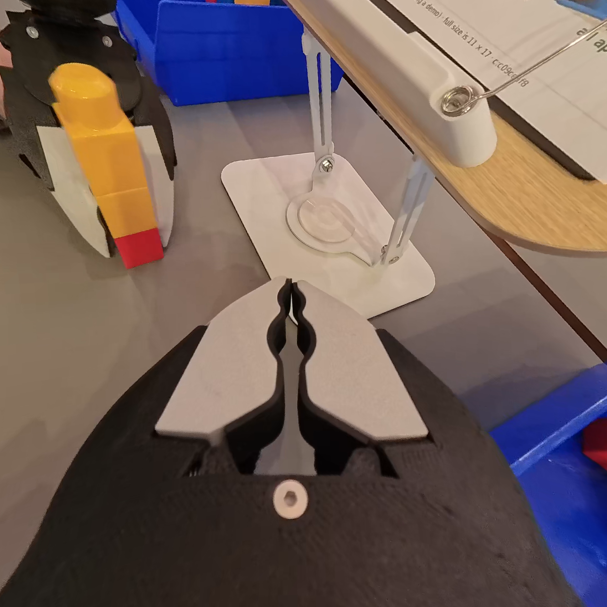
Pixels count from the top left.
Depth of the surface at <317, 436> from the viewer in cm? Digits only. 7.4
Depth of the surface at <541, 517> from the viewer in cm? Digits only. 21.6
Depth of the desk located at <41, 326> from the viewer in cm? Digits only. 19.5
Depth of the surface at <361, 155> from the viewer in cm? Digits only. 39.1
